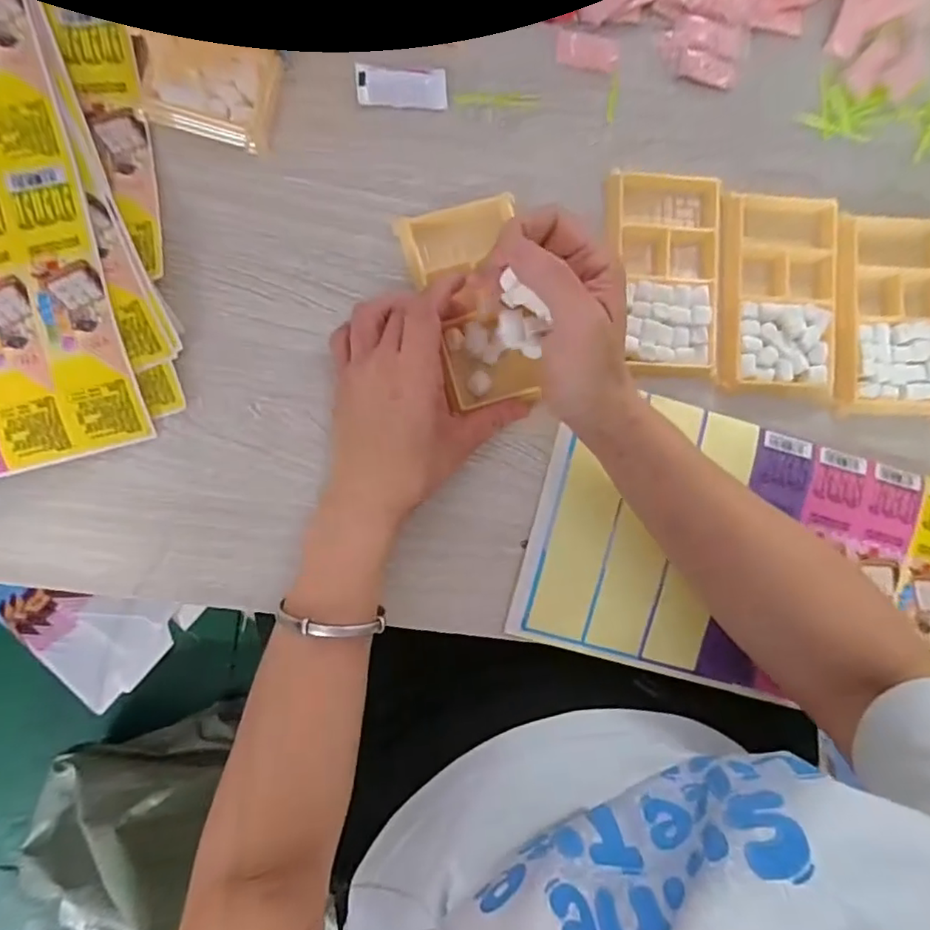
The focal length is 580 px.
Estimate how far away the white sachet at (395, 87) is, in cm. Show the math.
Edges: (355, 84), (447, 90)
Actual size ≈ 6.0 cm
Size in the image = √((447 - 355)² + (90 - 84)²) = 92 px
Depth = focal length × actual size / size in the image = 580 × 6.0 / 92 = 37.8 cm
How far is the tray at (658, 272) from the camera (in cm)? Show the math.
Edges: (664, 173), (664, 373)
Actual size ≈ 13.1 cm
Size in the image = 373 - 173 = 200 px
Depth = focal length × actual size / size in the image = 580 × 13.1 / 200 = 38.0 cm
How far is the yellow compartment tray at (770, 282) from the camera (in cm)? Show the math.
Edges: (781, 196), (775, 391)
Actual size ≈ 13.2 cm
Size in the image = √((781 - 775)² + (391 - 196)²) = 195 px
Depth = focal length × actual size / size in the image = 580 × 13.2 / 195 = 39.3 cm
